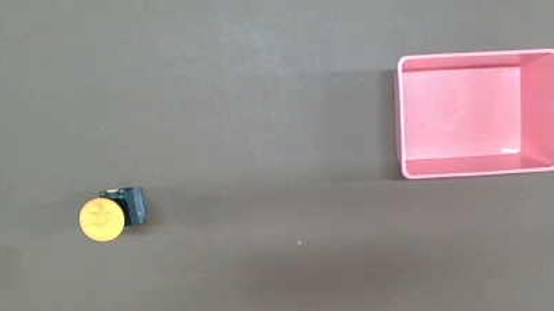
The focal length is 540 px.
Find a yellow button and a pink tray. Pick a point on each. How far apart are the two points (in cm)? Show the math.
Yellow button: at (101, 219), depth: about 46.7 cm
Pink tray: at (476, 112), depth: about 54.7 cm
Gap across the image: about 36.3 cm
Depth gap = 54.7 - 46.7 = 8.0 cm
Straight-line distance = sqrt(gap across the image^2 + depth gap^2) = sqrt(36.3^2 + 8.0^2) = 37.2 cm
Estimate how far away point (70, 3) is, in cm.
52.5
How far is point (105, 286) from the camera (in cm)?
55.6
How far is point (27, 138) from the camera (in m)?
0.537
